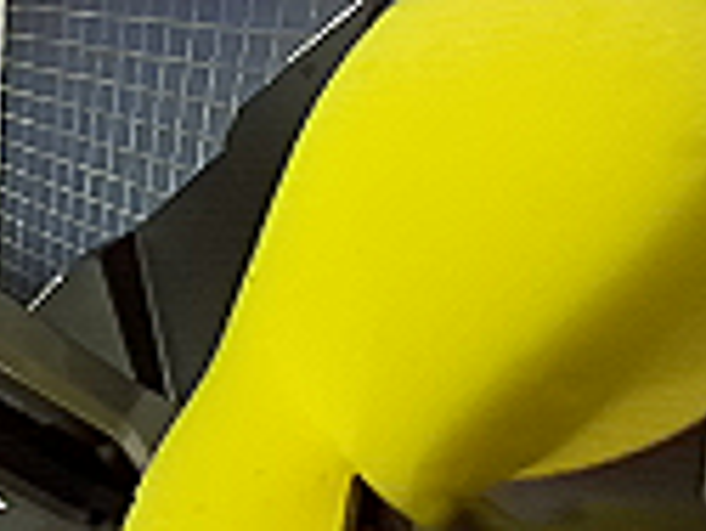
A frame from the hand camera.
Taking depth into account, what's the distance between the point at (127, 160) and the point at (14, 494)? Answer in mm.

around 694 mm

Taking depth into account, what's the distance between the point at (144, 432) and the point at (93, 48)? Answer in mm.

around 810 mm

Taking depth into account, what's the distance between the point at (14, 217) and the point at (42, 166)? Answer in mm.

around 161 mm

If you measured from the camera, would the point at (36, 273) or the point at (93, 48) be closer?

the point at (93, 48)

what depth is the point at (14, 217) at
Answer in mm.

around 996 mm

Find the distance between the point at (14, 494) and the camera. Answer in mm.

around 221 mm

please estimate depth for the point at (127, 160)
Answer in mm.

around 812 mm

